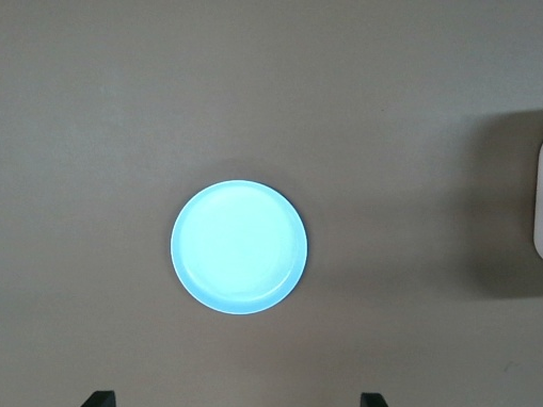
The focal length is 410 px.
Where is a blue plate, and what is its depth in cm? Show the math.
Position in the image: (237, 242)
Opposite edges: (171, 247), (306, 247)
Span in the image = 306 − 171 = 135 px
Physical span ≈ 18.5 cm
Depth = focal length × physical span ÷ span in the image = 410 × 18.5 ÷ 135 = 56.2 cm
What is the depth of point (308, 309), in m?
0.600
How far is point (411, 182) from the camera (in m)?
0.560
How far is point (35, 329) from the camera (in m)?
0.611
